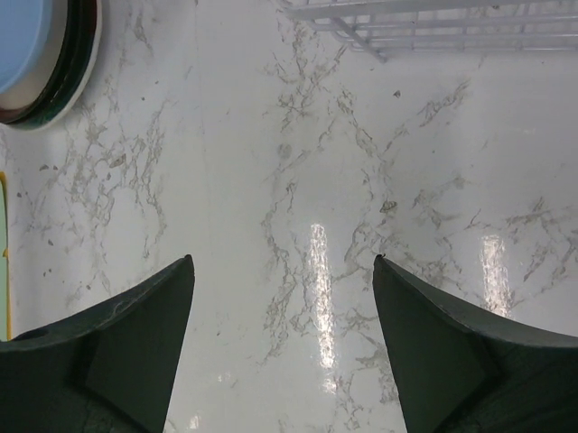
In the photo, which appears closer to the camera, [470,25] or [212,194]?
[470,25]

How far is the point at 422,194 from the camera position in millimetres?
250

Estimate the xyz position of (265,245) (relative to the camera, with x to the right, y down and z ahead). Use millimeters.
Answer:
(-18, 24, 302)

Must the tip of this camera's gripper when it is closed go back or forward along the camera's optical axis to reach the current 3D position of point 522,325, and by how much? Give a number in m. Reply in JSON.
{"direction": "back", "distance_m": 0.068}

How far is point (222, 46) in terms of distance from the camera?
1.040 feet

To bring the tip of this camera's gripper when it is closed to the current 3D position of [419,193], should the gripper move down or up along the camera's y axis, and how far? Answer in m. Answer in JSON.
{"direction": "up", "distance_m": 0.038}

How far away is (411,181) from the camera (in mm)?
253

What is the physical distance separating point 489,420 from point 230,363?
28.3 centimetres

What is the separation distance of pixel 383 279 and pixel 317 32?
0.739ft

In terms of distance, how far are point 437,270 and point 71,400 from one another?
0.763 ft

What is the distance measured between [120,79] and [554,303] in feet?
1.394

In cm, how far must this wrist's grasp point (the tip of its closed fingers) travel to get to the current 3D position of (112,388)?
8.1

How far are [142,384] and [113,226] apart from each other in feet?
1.051

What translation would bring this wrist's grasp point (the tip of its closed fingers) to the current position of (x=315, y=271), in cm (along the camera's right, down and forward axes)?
(2.5, 2.3, 13.5)

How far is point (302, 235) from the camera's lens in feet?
0.946

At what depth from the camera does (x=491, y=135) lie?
23.1cm

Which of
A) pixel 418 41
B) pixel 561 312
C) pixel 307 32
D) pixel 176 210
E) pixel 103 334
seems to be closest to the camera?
pixel 103 334

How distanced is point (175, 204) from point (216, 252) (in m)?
0.065

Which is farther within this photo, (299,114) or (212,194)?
(212,194)

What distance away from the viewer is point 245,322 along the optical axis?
312 millimetres

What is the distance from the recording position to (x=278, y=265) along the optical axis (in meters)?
0.298

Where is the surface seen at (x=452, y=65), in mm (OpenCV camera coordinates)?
(113, -104, 240)

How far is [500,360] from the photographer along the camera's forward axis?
0.061 m

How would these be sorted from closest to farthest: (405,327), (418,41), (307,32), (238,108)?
1. (405,327)
2. (418,41)
3. (307,32)
4. (238,108)

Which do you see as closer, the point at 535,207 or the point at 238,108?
the point at 535,207

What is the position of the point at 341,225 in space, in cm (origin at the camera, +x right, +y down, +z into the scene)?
(4.2, 0.6, 27.5)

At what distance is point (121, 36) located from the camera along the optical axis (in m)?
0.368
